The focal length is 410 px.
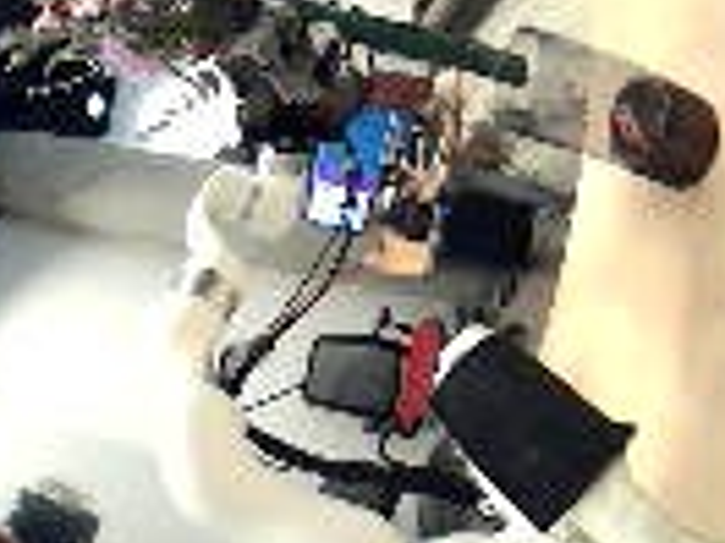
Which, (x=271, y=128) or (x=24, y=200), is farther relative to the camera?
(x=24, y=200)

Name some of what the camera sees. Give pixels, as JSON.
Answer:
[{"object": "vase", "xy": [661, 128]}]

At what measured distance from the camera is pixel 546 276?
207.9cm

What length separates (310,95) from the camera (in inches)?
15.69

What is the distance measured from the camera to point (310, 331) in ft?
8.38

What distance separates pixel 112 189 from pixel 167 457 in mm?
2427

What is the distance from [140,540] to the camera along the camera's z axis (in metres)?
1.30

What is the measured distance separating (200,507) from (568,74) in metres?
0.53

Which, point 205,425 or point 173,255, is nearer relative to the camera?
point 205,425

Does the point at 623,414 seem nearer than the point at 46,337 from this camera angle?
Yes

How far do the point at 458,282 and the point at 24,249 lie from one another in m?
2.99

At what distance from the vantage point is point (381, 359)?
2318 millimetres

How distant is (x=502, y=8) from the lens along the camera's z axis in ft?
9.30

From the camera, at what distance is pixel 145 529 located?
1346 millimetres

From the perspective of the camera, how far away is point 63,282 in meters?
2.19

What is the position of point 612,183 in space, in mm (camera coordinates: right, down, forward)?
(393, -129, 605)

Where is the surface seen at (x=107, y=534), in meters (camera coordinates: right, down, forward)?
(-0.941, 1.072, 1.257)

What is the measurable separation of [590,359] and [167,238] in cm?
244.9
